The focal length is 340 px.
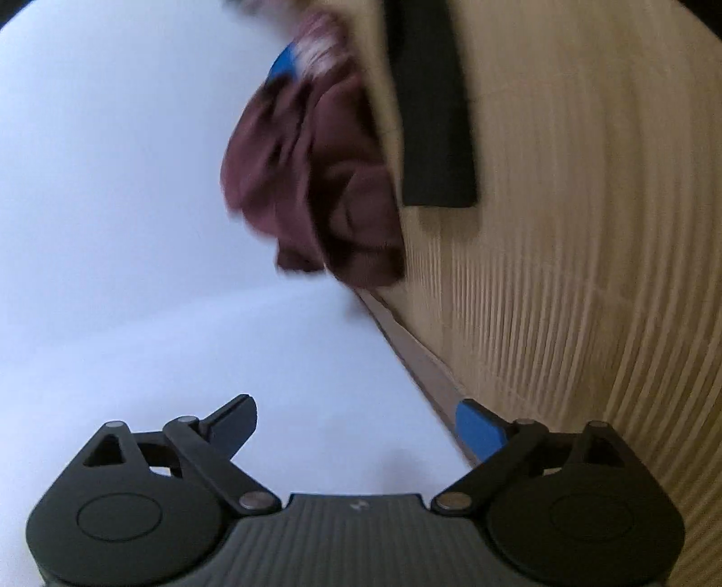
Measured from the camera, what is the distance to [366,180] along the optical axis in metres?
0.260

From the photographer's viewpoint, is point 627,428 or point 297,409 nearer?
point 627,428

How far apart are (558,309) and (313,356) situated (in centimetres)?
33.1

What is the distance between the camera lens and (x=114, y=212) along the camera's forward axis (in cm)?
46.6

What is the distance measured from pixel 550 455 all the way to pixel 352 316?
17.32 inches

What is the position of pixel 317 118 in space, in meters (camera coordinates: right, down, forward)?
(-0.034, -0.159, 0.241)

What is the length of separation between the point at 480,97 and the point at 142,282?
2.000 ft

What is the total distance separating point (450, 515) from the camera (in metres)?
0.053

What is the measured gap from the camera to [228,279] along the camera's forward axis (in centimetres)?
58.8

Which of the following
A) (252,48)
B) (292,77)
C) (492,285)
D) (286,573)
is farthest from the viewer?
(252,48)

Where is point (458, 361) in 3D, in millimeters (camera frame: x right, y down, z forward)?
(73, 36, 236)

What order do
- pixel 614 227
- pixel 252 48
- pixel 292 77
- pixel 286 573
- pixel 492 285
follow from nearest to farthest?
pixel 286 573
pixel 614 227
pixel 492 285
pixel 292 77
pixel 252 48

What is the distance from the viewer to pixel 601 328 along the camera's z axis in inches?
4.00

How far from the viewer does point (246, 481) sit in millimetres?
63

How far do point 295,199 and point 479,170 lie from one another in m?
0.159

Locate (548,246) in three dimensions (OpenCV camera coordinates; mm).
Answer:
(81, -28, 124)

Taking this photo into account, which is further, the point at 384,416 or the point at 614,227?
the point at 384,416

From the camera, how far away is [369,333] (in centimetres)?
45.6

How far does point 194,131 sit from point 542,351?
0.608 m

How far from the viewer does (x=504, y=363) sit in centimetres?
17.3

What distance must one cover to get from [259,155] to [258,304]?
36.2 cm

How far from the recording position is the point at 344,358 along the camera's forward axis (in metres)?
0.405
